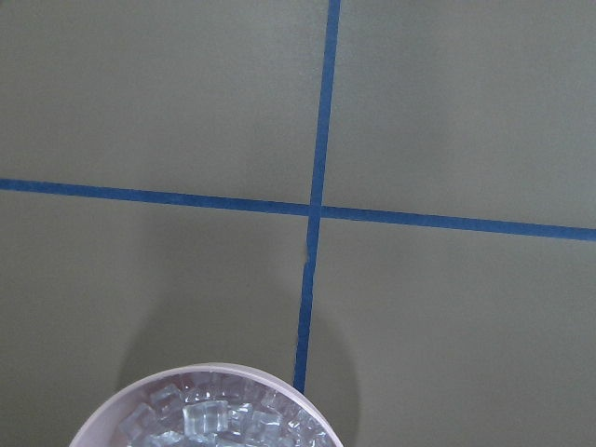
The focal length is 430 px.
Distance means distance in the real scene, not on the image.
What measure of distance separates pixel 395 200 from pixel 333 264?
0.250 ft

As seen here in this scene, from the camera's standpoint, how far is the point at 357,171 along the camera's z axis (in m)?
0.371

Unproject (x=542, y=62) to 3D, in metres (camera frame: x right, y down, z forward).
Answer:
(0.209, -0.137, 0.368)

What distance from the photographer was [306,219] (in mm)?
371

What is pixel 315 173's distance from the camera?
37.3 centimetres

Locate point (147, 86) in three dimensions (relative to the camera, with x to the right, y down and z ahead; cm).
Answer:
(-13.5, -12.1, 38.3)

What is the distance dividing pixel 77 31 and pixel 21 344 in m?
0.283

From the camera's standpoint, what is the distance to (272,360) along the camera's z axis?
0.366 m

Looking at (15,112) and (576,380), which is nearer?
(576,380)

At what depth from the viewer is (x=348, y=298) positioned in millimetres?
366

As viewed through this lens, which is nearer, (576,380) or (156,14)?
(576,380)

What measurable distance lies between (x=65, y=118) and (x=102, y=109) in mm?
35

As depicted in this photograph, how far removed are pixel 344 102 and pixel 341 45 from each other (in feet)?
0.169

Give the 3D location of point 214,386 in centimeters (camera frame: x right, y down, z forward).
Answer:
(-6.1, 11.8, 31.0)

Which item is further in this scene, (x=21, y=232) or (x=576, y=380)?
(x=21, y=232)

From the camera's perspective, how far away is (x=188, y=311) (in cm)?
37.1

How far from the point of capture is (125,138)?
381mm

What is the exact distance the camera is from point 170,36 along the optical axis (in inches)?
15.13

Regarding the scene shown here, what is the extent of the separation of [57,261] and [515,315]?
397mm

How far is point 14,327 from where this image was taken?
1.237ft

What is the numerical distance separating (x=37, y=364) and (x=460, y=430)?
36.6 cm
